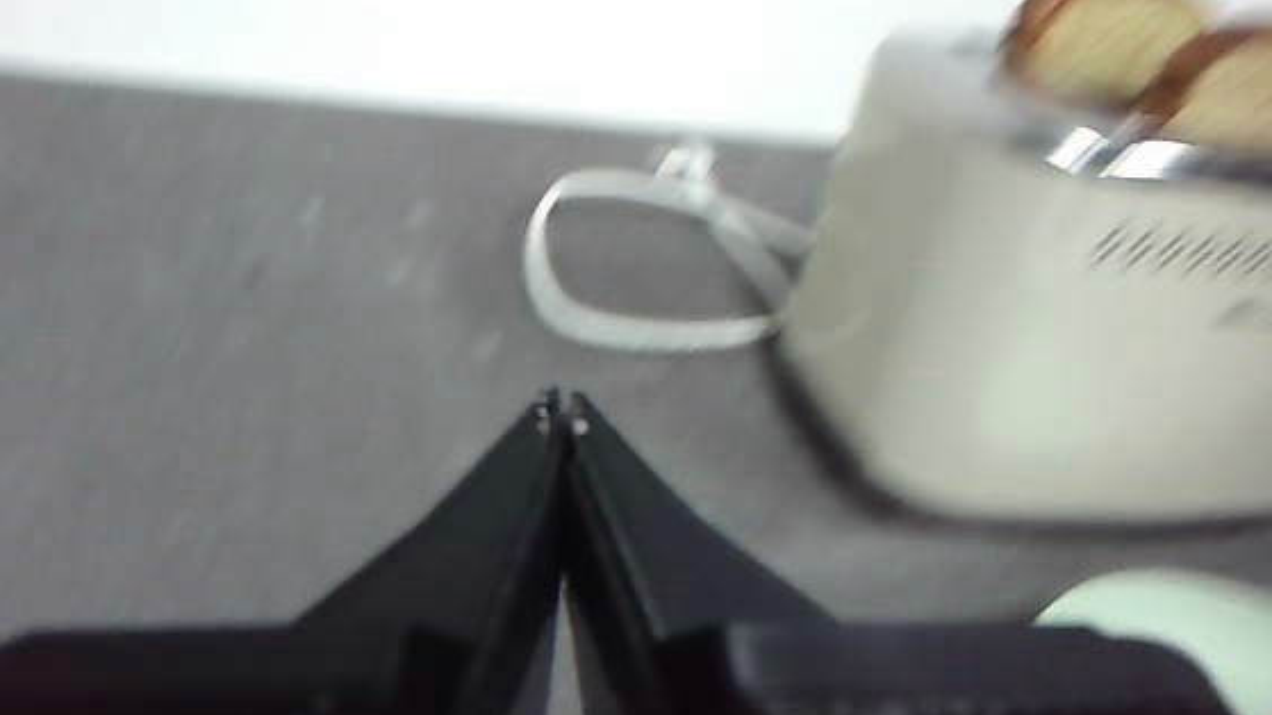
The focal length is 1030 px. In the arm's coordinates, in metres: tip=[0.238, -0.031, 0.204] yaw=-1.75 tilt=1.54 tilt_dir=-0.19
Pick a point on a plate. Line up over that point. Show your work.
Plate: pixel (1184, 609)
Spot straight below the gripper: below the image
Gap right in the image ~ 0.277 m
Gap up in the image ~ 0.202 m
Image right, in the arm's axes = (cos(yaw), sin(yaw)) = (cos(-1.75), sin(-1.75)) = (-0.178, -0.984)
Image up, in the arm's axes = (-sin(yaw), cos(yaw)) = (0.984, -0.178)
Move = gap right * image right + gap up * image up = 0.277 * (-0.178, -0.984) + 0.202 * (0.984, -0.178) = (0.149, -0.309) m
Goal = tip + move = (0.238, -0.031) + (0.149, -0.309) = (0.387, -0.340) m
Length of the move = sqrt(0.149**2 + (-0.309)**2) = 0.343 m
Lined up already (within 0.02 m)? 0.343 >= 0.02, so no
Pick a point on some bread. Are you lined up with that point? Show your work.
Bread: pixel (1100, 42)
Spot straight below the gripper: below the image
Gap right in the image ~ 0.243 m
Gap up in the image ~ 0.346 m
Image right, in the arm's axes = (cos(yaw), sin(yaw)) = (cos(-1.75), sin(-1.75)) = (-0.178, -0.984)
Image up, in the arm's axes = (-sin(yaw), cos(yaw)) = (0.984, -0.178)
Move = gap right * image right + gap up * image up = 0.243 * (-0.178, -0.984) + 0.346 * (0.984, -0.178) = (0.297, -0.301) m
Goal = tip + move = (0.238, -0.031) + (0.297, -0.301) = (0.535, -0.332) m
Length of the move = sqrt(0.297**2 + (-0.301)**2) = 0.423 m
Lined up (within 0.02 m)? 0.423 >= 0.02, so no
